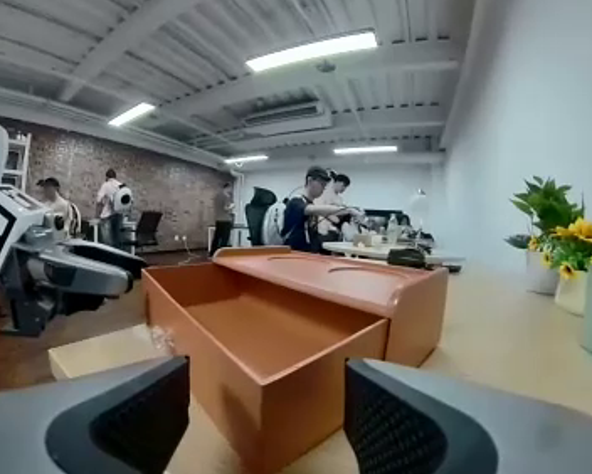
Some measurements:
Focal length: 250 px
Of the point at [269, 103] and the point at [258, 189], is the latter farther from the camera? No
What's the distance to the point at [221, 98] from the camera position? 3.52 m
How far off is the point at [143, 244] from whoever took this picture? 3.90 m
Camera-to-point at [468, 84] range? 2.42 m
Give me the range from the camera to the point at [98, 27]. 1.86 m
Tell me if the point at [71, 310] is nearer to the camera than 0.083 m. No
Give an estimate of the distance between the point at [258, 189] and the point at [71, 310]. 2.32 m
Please estimate how far the point at [143, 244] lies from the point at [98, 27]. 3.30 m
